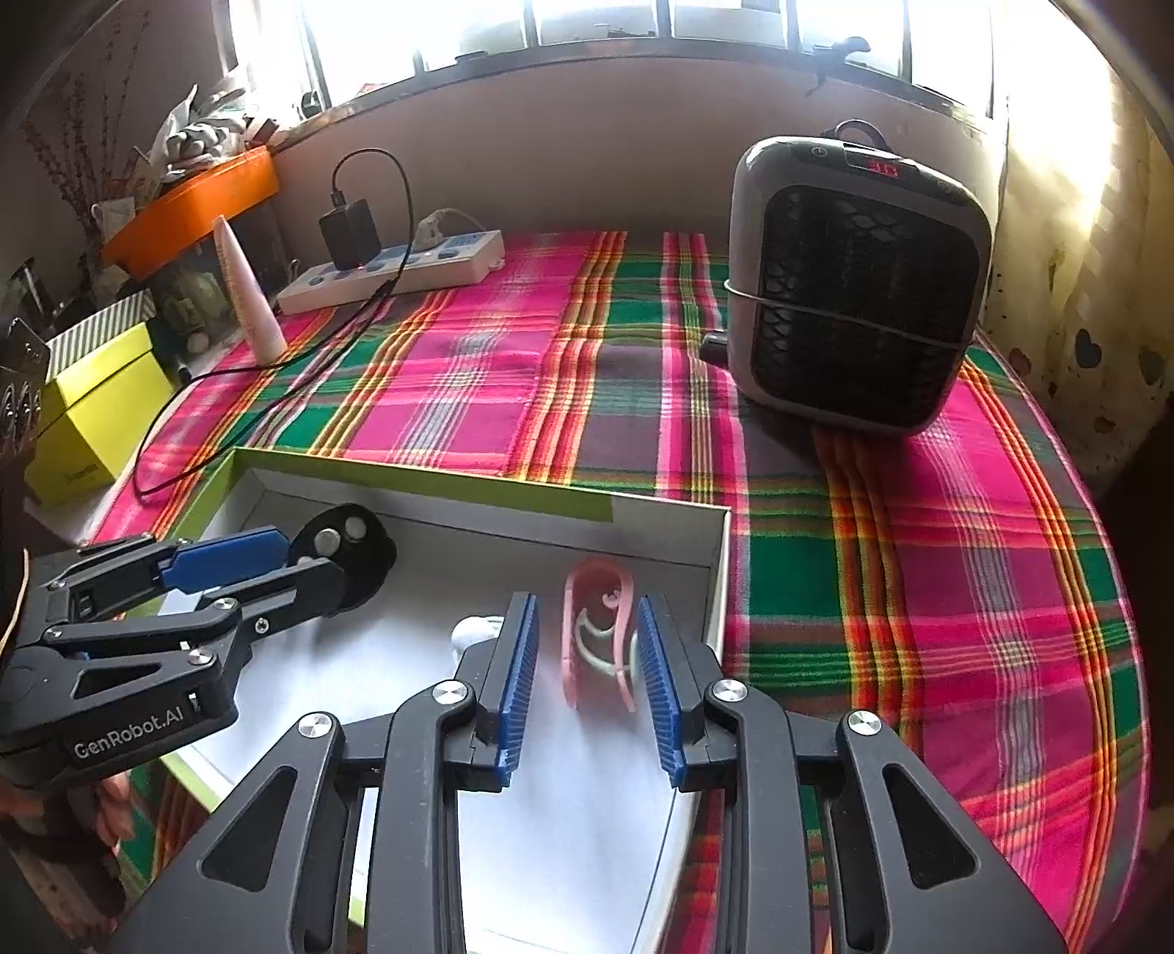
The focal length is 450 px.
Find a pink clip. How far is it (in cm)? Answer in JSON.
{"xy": [596, 591], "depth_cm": 14.3}
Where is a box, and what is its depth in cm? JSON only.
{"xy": [572, 859], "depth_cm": 10.0}
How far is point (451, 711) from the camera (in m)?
0.072
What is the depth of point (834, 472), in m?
0.181
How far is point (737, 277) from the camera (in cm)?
16.9
